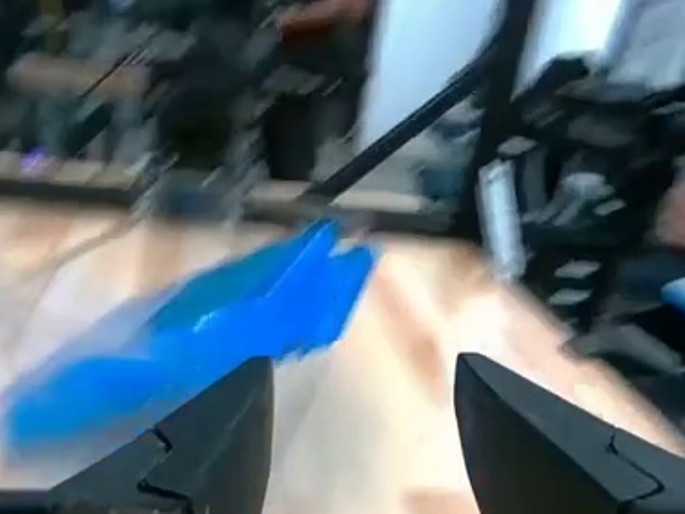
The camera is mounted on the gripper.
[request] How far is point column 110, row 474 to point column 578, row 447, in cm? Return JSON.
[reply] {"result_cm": 5.4}
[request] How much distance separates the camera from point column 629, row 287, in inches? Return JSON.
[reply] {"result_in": 34.8}
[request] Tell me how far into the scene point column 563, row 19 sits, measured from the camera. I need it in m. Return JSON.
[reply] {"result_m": 2.871}
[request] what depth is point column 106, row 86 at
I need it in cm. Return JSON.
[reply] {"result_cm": 176.7}
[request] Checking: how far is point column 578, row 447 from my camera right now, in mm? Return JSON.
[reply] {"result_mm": 70}
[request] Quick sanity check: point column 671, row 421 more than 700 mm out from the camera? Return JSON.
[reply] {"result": false}
